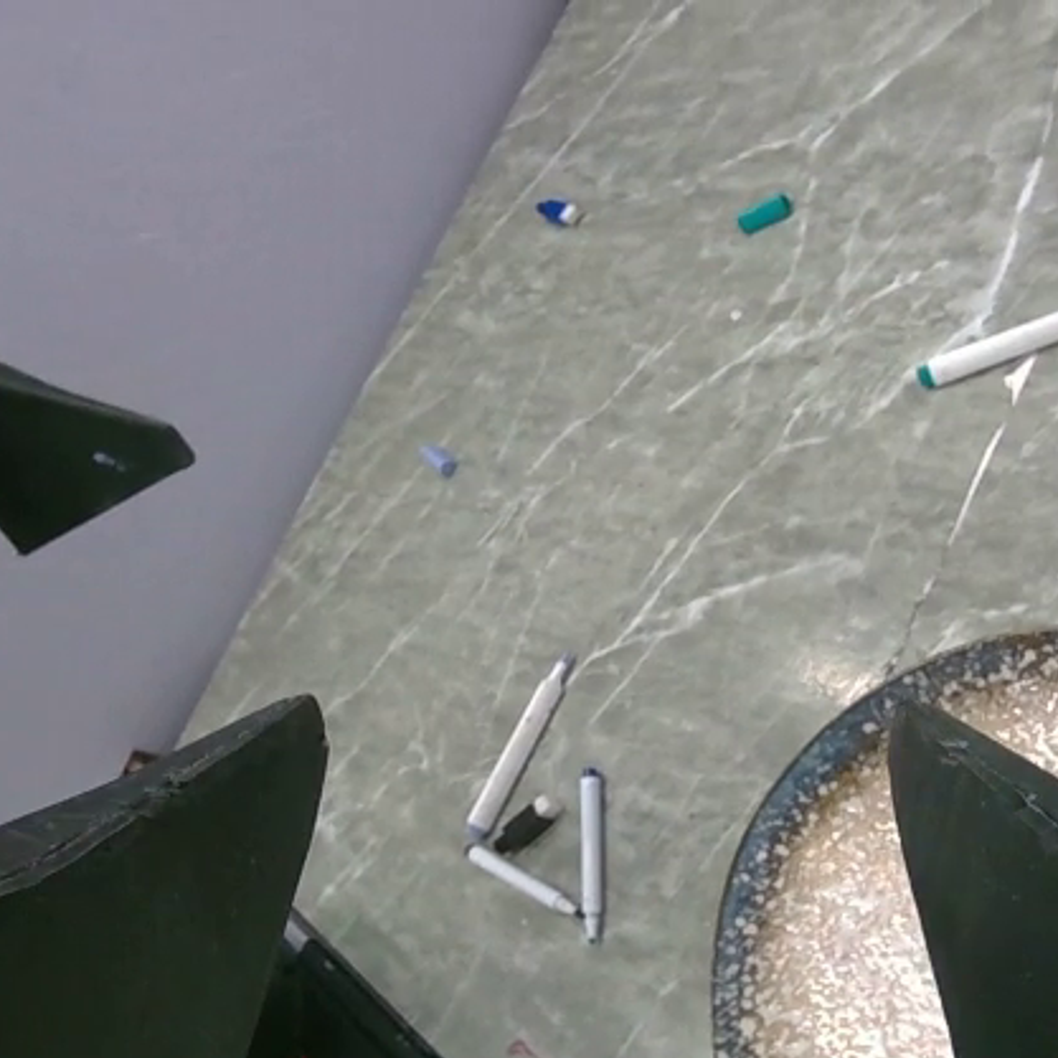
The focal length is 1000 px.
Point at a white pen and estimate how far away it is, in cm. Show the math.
Position in the image: (534, 721)
Edges: (470, 841), (569, 655)
Apparent size = sqrt((569 - 470)^2 + (841 - 655)^2) = 211 px
Actual size: about 11.4 cm
Distance = focal length * actual size / apparent size = 1000 * 11.4 / 211 = 54.0 cm
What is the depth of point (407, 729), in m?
0.607
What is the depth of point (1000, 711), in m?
0.395
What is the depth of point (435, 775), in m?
0.579
